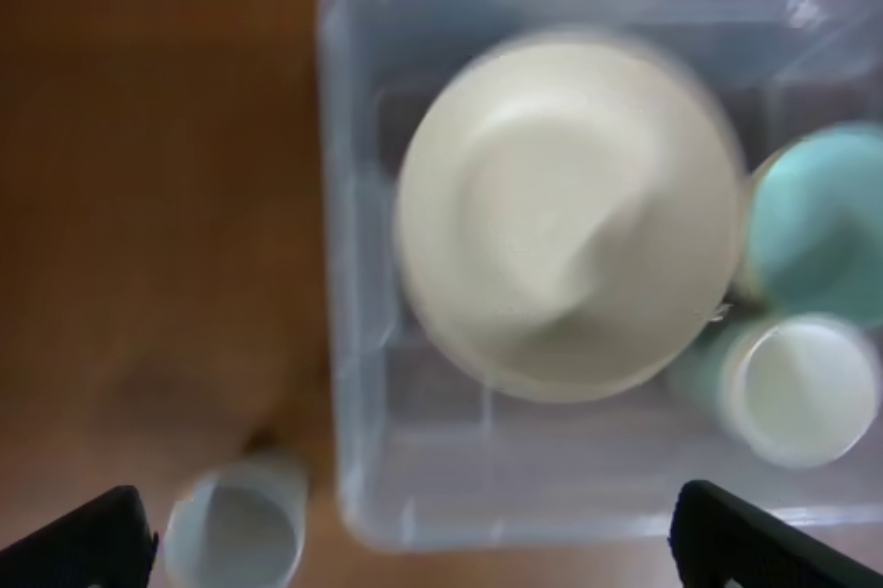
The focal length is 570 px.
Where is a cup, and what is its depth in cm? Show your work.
Pixel: (782, 374)
Edge pixels: (738, 439), (827, 315)
Apparent size = √((827 − 738)² + (439 − 315)²) = 153 px
Actual size ≈ 7.7 cm
Depth = focal length × actual size ÷ apparent size = 570 × 7.7 ÷ 153 = 28.7 cm
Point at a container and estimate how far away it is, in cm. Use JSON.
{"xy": [476, 468], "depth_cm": 40.3}
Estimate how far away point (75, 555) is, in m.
0.075
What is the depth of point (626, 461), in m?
0.407
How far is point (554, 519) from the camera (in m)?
0.272
